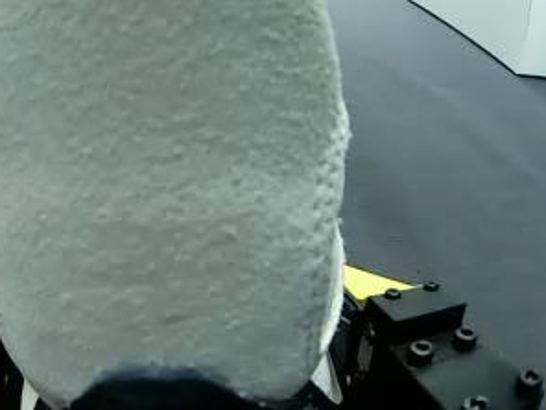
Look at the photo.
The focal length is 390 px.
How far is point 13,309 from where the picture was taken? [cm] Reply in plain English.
From where the picture was taken, point 13,309 is about 5.5 centimetres away.

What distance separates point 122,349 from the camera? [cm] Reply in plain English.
The depth of point 122,349 is 5.5 centimetres.

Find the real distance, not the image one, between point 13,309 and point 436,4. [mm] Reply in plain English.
Point 13,309 and point 436,4 are 606 millimetres apart.

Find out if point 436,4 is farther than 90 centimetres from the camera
Nope

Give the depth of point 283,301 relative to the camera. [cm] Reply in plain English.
From the lens, point 283,301 is about 6.2 centimetres away.

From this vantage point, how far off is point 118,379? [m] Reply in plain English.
From where the picture was taken, point 118,379 is about 0.055 metres away.

